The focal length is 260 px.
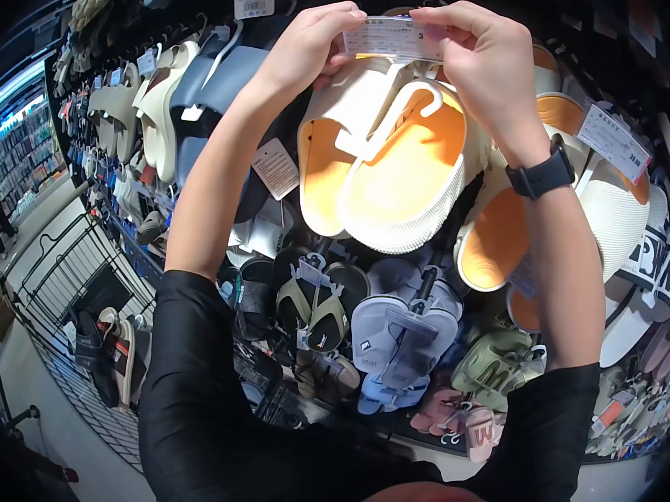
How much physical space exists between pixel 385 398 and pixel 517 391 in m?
0.530

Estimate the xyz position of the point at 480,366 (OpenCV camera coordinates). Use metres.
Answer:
(0.292, 0.237, 0.420)

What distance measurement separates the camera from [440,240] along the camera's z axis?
0.463 meters

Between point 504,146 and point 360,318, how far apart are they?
41.4 centimetres

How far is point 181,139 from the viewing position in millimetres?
328

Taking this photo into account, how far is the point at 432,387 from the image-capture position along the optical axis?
702mm

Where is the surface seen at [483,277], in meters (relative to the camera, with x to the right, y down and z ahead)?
(0.196, 0.036, 0.297)

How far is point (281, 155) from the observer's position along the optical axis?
285 millimetres

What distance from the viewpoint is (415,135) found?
0.792 ft

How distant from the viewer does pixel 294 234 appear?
59.2 cm

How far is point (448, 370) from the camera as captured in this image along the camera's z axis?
70.7 cm

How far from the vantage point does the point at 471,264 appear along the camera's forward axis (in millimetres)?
303

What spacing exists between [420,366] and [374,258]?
26.4 cm

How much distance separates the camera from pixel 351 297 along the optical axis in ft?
1.712

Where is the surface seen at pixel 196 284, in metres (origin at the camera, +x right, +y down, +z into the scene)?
(-0.150, 0.037, 0.246)
